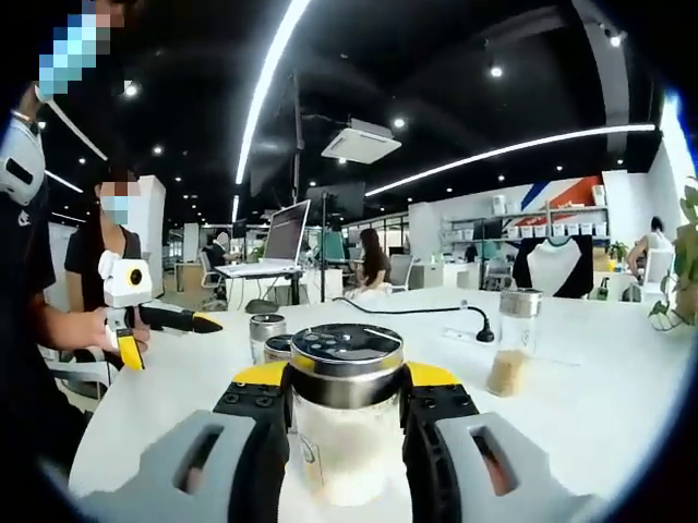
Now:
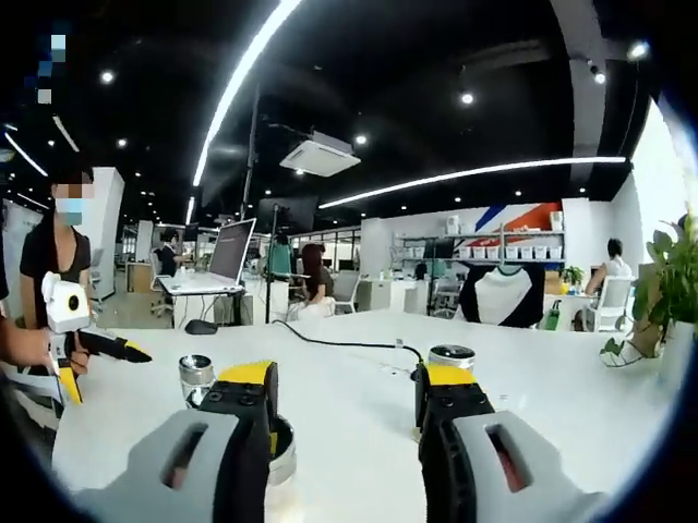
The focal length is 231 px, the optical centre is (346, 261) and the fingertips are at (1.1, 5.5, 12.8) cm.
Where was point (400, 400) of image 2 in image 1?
[466, 362]
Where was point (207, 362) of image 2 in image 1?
[280, 318]
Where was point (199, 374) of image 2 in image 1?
[270, 328]
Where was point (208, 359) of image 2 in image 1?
[281, 316]
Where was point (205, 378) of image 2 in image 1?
[276, 333]
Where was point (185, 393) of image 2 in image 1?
[253, 354]
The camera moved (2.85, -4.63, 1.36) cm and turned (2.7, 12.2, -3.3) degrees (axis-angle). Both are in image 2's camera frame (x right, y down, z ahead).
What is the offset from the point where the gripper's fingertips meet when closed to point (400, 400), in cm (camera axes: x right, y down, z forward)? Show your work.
Same point in image 1: (466, 362)
Lens distortion: too large to triangulate
Depth ≈ 31.0 cm
Right of the camera ≈ 8.6 cm
Down from the camera ≈ 22.1 cm
From the fingertips = (right, down, depth) - fingertips = (8.6, 22.1, 31.0) - (1.1, 5.5, 12.8) = (7.5, 16.6, 18.2) cm
Would the fingertips close on that exact spot? no
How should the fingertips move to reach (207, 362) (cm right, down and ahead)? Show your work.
Same point in image 1: (280, 318)
Lens distortion: too large to triangulate
Depth ≈ 21.5 cm
Right of the camera ≈ -16.2 cm
Down from the camera ≈ 11.8 cm
From the fingertips = (right, down, depth) - fingertips = (-16.2, 11.8, 21.5) - (1.1, 5.5, 12.8) = (-17.3, 6.3, 8.7) cm
Would the fingertips close on that exact spot? no
